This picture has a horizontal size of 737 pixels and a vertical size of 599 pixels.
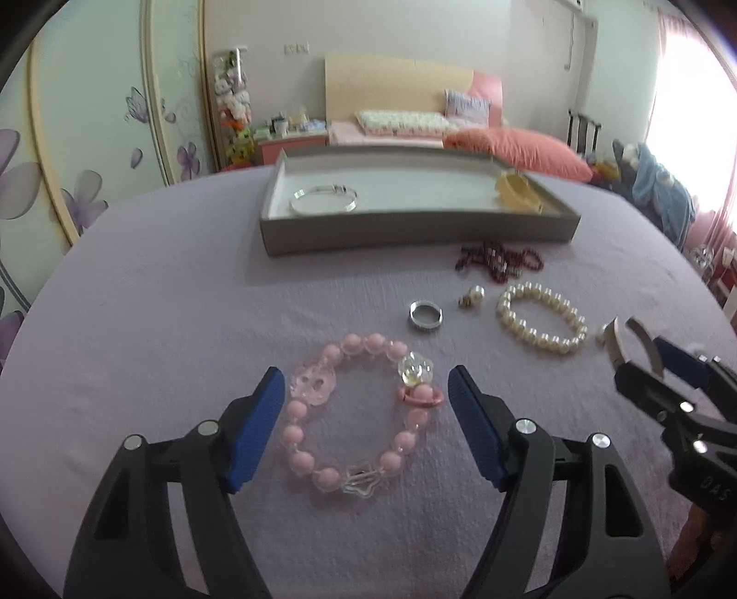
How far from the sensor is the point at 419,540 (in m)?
0.09

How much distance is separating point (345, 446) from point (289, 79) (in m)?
2.18

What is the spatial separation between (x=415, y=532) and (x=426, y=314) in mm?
126

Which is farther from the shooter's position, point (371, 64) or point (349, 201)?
point (371, 64)

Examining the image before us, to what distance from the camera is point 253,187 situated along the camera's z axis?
12.30 inches

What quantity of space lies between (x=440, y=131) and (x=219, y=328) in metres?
1.85

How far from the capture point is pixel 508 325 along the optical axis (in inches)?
6.73

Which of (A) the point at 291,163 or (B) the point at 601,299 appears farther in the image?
(A) the point at 291,163

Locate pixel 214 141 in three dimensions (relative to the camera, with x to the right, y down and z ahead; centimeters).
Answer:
(-111.1, -116.6, 160.8)

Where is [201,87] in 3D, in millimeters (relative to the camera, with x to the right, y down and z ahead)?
(-1119, -1441, 1251)

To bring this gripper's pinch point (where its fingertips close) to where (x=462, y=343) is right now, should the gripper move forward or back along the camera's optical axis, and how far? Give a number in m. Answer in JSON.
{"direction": "forward", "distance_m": 0.030}

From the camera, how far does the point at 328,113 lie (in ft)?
5.49

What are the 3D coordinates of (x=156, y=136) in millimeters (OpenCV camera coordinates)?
(-995, -777, 887)

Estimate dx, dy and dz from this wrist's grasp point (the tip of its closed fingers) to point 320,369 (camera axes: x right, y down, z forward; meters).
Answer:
(-0.024, 0.002, 0.016)

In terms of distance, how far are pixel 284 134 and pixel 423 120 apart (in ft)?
3.00

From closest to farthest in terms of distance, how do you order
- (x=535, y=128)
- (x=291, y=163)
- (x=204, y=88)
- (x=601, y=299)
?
(x=601, y=299) < (x=291, y=163) < (x=204, y=88) < (x=535, y=128)

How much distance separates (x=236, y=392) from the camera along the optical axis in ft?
0.44

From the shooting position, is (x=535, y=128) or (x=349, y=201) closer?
(x=349, y=201)

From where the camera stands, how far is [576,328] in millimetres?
169

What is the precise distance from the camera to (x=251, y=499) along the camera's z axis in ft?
0.31

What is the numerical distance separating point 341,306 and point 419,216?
9.2cm

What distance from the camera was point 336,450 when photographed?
0.12m

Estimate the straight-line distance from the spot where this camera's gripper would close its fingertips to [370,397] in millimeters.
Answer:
15

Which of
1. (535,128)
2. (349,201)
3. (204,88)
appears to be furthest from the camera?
(535,128)

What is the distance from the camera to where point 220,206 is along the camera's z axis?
0.28 meters

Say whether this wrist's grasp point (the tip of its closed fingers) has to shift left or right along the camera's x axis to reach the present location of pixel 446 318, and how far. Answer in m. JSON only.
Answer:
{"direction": "right", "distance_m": 0.050}
